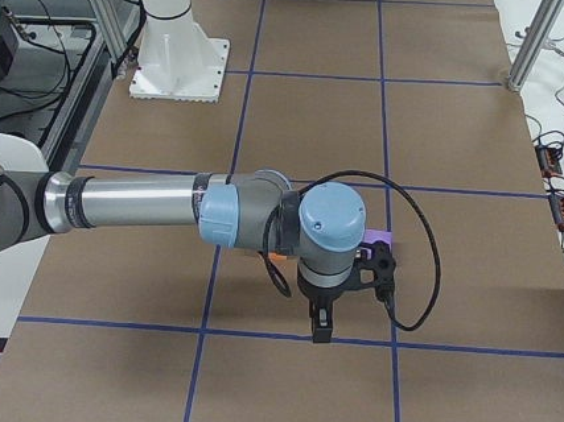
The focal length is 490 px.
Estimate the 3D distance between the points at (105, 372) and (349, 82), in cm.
100.0
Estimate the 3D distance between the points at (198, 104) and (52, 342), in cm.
72.0
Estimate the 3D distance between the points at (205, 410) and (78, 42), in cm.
236.1
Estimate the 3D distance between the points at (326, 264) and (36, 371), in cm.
73.0
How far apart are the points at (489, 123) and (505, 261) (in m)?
0.44
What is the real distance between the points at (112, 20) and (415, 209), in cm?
96.0
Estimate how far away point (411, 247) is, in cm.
113.5
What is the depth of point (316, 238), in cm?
54.4
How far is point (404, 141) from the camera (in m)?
1.32
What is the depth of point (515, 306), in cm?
105.2
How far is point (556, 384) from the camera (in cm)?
95.9
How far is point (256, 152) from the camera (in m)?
1.30
